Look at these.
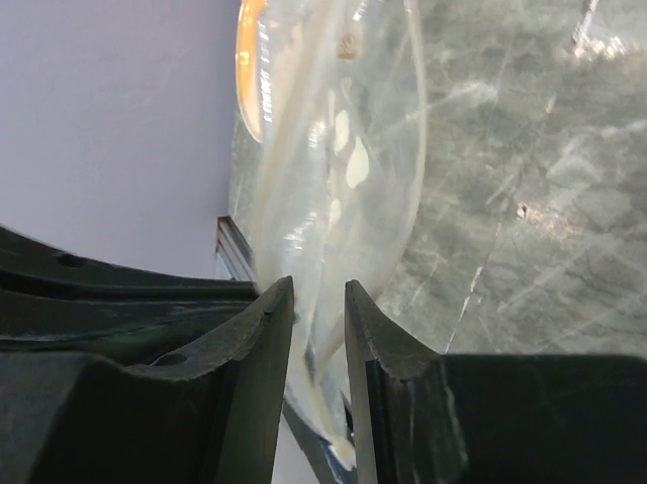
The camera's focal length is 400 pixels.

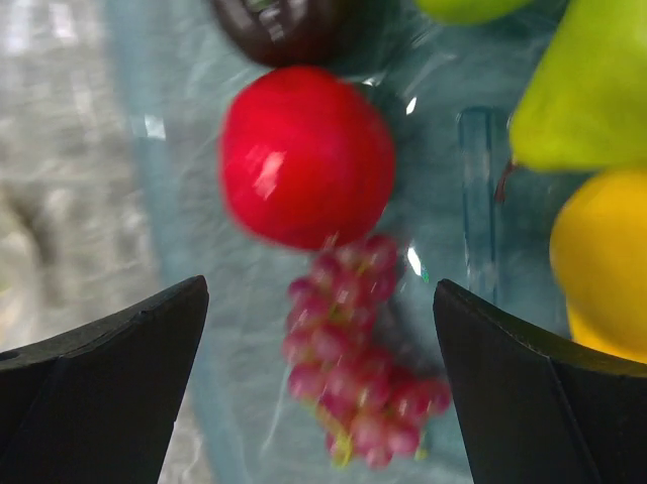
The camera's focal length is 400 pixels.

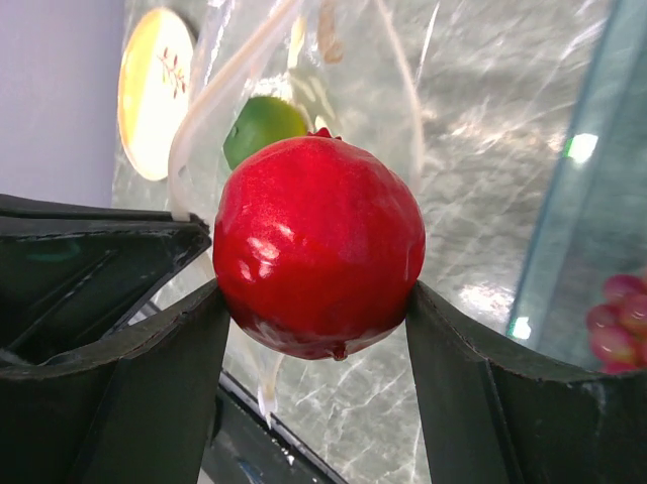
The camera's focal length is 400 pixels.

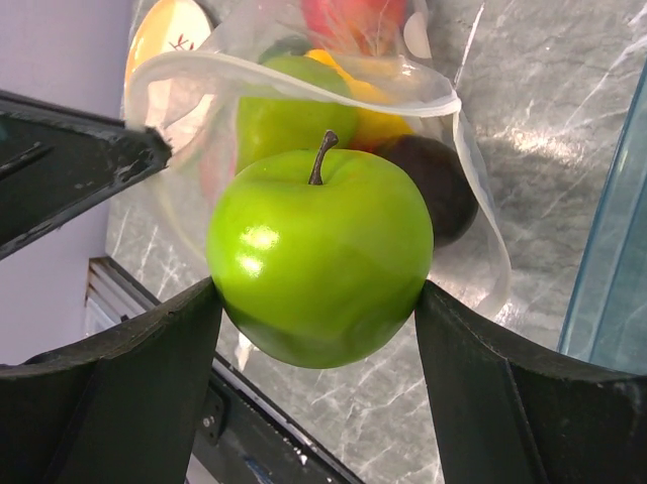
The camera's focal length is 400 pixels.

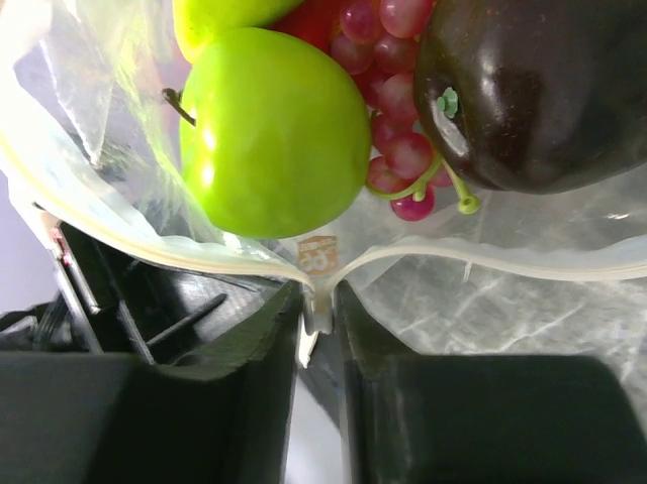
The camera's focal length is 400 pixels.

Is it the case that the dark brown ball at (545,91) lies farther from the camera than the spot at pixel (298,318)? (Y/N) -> N.
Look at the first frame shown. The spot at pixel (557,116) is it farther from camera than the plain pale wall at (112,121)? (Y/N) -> N.
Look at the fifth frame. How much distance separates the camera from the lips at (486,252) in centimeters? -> About 19.2 cm.
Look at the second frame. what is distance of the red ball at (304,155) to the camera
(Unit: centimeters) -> About 13.8 cm.
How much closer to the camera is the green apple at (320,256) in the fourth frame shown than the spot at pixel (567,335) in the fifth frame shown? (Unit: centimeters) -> 5.9 cm.
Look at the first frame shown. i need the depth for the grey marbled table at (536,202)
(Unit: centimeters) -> About 20.8 cm.
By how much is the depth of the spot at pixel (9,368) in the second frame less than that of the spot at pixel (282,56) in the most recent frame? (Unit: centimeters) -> 7.9 cm.
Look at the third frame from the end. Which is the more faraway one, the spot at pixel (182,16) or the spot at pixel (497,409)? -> The spot at pixel (182,16).
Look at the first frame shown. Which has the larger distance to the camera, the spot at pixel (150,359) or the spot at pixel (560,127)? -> The spot at pixel (560,127).
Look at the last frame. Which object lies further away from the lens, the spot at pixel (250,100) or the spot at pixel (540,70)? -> The spot at pixel (250,100).
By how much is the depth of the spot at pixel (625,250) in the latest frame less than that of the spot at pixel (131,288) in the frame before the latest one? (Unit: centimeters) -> 45.6 cm.
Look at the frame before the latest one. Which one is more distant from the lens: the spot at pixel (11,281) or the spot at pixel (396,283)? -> The spot at pixel (11,281).
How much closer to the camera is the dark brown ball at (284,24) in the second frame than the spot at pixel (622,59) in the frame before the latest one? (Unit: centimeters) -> 8.0 cm.
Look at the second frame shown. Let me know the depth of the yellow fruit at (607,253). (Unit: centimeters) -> About 12.6 cm.
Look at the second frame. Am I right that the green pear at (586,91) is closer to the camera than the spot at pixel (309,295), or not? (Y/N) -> Y.
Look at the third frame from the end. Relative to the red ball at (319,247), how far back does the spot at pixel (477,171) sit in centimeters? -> About 15.2 cm.
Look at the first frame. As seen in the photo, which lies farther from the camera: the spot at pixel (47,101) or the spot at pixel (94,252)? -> The spot at pixel (94,252).
